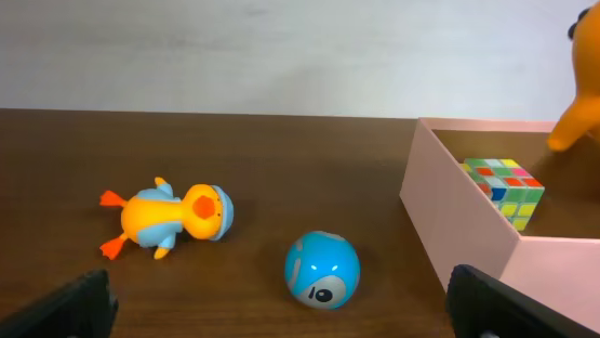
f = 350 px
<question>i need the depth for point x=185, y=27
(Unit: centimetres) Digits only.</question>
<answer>53.8</answer>
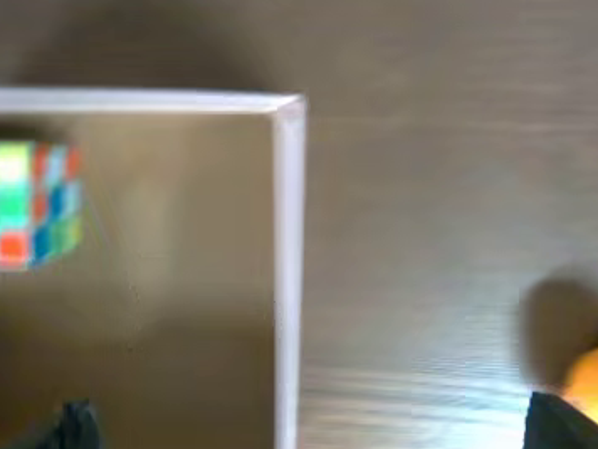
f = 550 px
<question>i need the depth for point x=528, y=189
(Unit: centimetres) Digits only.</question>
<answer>30.9</answer>
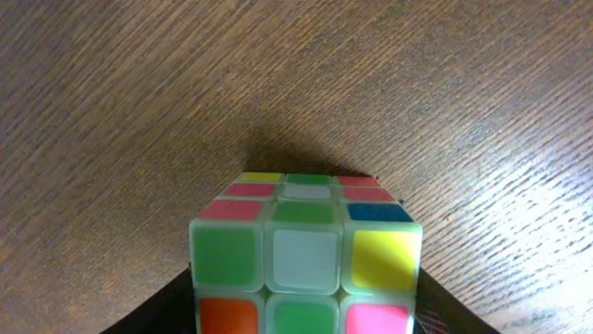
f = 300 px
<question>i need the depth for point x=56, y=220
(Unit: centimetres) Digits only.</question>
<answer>13.6</answer>
